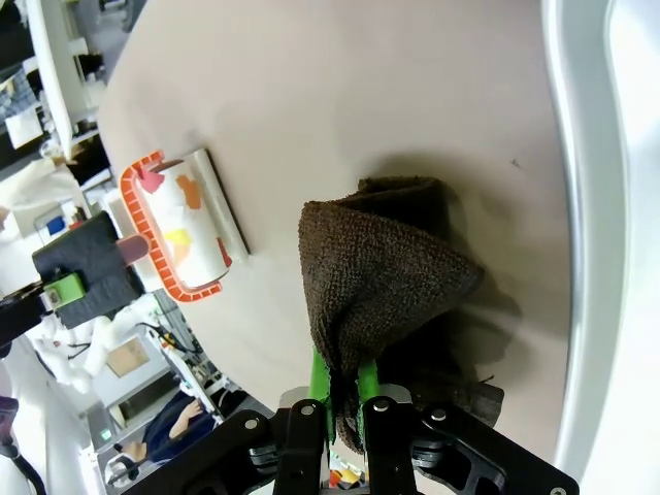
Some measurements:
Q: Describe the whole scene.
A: A gripper with green-tipped fingers is holding a crumpled dark brown cloth over a beige tabletop. Also on the table is a white object with colourful patches and a curved orange edging, and a pale grey curved edge runs down the right side. A cluttered room with equipment and another dark device with a green part can be seen on the left.
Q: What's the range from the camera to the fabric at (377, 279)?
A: 4.8 in
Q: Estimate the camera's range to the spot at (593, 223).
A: 3.8 in
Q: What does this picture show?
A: It shows a black gripper with green fingertips grasping a dark brown cloth on a beige table in a cluttered workspace.
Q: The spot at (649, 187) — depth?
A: 3.6 in
